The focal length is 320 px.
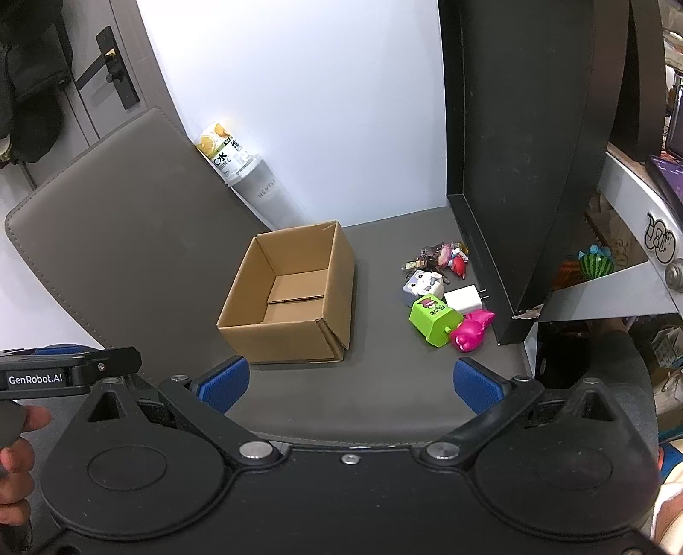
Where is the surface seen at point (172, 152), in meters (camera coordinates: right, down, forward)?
(-0.303, -0.224, 0.440)

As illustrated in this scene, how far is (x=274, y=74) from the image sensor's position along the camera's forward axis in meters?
0.44

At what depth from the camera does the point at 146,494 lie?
0.04 meters

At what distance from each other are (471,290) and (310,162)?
375 millimetres

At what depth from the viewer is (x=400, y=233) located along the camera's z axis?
0.59 metres

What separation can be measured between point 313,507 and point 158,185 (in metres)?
0.50

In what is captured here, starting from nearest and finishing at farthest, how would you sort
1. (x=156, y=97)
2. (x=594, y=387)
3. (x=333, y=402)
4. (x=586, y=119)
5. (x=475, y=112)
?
(x=594, y=387) < (x=586, y=119) < (x=333, y=402) < (x=475, y=112) < (x=156, y=97)

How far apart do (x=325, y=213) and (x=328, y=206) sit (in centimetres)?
1.8

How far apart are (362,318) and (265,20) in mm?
517

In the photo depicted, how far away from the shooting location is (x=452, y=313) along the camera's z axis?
0.37 meters

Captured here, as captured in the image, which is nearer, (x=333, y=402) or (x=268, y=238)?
(x=333, y=402)

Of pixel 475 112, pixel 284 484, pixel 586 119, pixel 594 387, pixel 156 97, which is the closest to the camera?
pixel 284 484

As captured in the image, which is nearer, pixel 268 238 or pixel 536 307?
pixel 536 307

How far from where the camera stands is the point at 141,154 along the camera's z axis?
378 millimetres

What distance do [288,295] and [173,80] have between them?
1.573ft

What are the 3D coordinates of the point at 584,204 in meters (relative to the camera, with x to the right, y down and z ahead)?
(0.189, -0.064, 0.197)

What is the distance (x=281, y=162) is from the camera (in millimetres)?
566

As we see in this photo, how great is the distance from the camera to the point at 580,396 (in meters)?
0.07

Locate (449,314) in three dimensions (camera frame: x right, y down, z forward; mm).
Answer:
(119, 37, 366)

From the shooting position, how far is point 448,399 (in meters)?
0.33

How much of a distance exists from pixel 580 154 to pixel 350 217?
1.704 ft

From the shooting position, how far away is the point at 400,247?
1.823ft

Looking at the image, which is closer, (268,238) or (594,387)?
(594,387)
